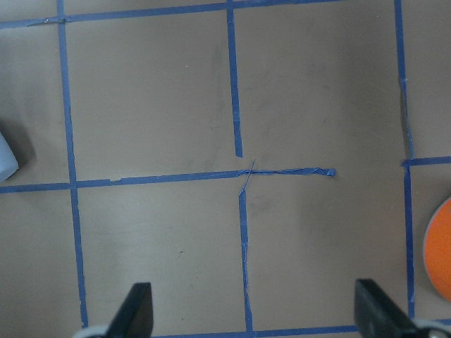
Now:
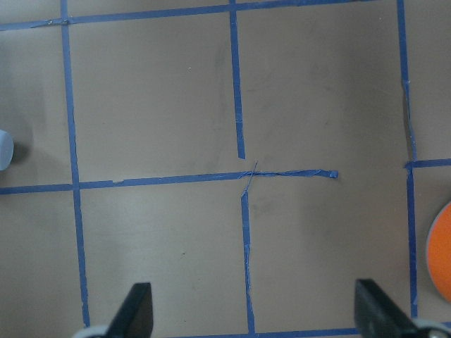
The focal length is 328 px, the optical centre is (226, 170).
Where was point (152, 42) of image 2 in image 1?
[149, 40]
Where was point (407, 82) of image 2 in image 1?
[404, 80]
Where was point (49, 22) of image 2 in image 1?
[46, 21]
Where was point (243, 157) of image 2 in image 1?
[240, 155]
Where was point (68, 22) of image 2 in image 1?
[65, 20]
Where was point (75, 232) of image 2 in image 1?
[72, 230]
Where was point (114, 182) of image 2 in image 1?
[111, 180]
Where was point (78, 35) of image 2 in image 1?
[75, 33]
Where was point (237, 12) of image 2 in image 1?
[235, 10]
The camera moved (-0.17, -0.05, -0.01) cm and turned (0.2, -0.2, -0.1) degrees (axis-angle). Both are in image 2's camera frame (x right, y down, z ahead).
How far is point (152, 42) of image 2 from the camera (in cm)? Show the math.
In image 1: (149, 40)
Lens distortion: small
With the camera's turn undone = (149, 40) rotated by (-0.2, 0.2, 0.1) degrees = (151, 41)
Shift in x = 151 - 152 = -1 px, too small to triangulate
Estimated depth: about 46.5 cm
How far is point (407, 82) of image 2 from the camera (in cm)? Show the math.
In image 1: (404, 80)
Lens distortion: small
With the camera's turn undone = (404, 80) rotated by (-0.2, 0.2, 0.1) degrees = (405, 81)
Shift in x = 405 - 407 = -2 px, too small to triangulate
Estimated depth: about 45.7 cm
